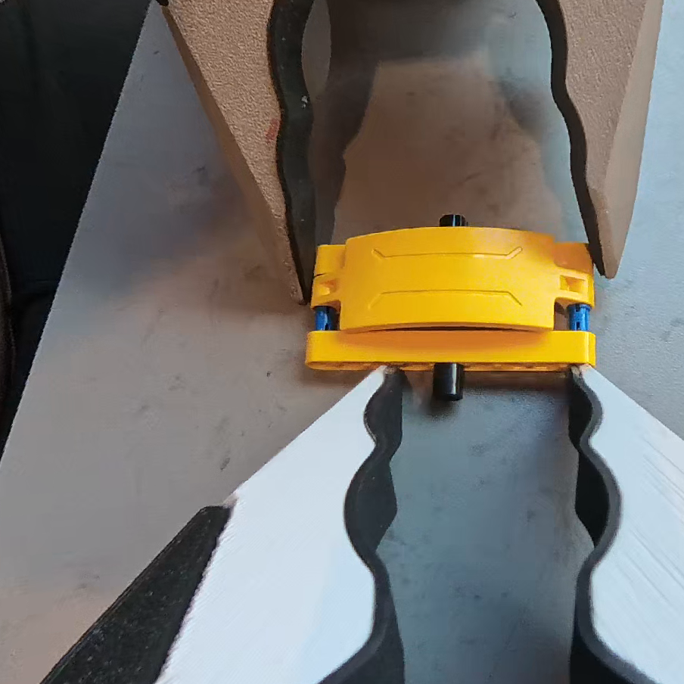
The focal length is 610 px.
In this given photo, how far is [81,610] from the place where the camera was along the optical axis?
15.4 cm

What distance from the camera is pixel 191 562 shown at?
0.09 m

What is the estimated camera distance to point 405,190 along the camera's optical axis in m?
0.18

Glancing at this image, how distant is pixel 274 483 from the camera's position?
0.10 m

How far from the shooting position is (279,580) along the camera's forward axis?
0.08 metres

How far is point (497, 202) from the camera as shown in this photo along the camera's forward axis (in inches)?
6.68

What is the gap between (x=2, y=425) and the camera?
0.29 metres

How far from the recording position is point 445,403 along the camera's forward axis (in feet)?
0.50

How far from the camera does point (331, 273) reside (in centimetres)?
16.2

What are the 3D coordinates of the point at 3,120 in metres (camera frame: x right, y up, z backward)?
(-0.151, 0.099, -0.358)

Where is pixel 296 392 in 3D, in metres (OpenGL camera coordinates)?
(-0.010, -0.014, -0.162)

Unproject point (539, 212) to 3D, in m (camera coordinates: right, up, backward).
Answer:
(0.055, 0.035, -0.165)
